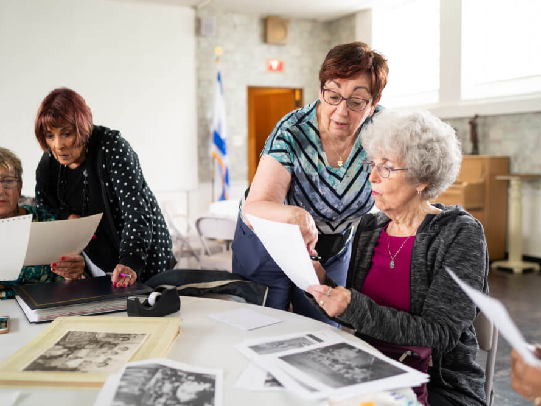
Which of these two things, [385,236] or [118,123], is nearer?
[385,236]

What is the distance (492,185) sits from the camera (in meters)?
6.23

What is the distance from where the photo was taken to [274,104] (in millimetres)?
9685

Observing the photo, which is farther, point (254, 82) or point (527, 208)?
point (254, 82)

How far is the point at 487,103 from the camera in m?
6.44

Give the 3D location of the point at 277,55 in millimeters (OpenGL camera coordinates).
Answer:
(111, 2484, -8436)

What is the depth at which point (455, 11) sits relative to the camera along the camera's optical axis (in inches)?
267

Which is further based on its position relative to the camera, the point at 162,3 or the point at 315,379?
the point at 162,3

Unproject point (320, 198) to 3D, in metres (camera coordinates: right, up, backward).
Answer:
(0.18, 0.02, -1.80)

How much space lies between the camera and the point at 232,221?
3574 mm

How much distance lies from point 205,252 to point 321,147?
277cm

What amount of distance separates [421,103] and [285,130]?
6.27 metres

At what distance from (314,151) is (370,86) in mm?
285

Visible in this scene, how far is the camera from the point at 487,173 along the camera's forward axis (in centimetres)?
618

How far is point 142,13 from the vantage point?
7.21 metres

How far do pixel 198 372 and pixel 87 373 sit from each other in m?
0.22

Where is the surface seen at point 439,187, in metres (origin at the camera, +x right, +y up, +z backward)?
(0.53, 0.05, -1.57)

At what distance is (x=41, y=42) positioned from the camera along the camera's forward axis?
6.61m

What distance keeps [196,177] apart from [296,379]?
6.97m

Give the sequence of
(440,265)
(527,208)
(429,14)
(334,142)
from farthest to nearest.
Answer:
(429,14) > (527,208) > (334,142) > (440,265)

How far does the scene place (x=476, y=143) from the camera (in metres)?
6.58

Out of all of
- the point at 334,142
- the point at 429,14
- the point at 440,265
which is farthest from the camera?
the point at 429,14

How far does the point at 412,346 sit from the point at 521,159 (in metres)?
5.65
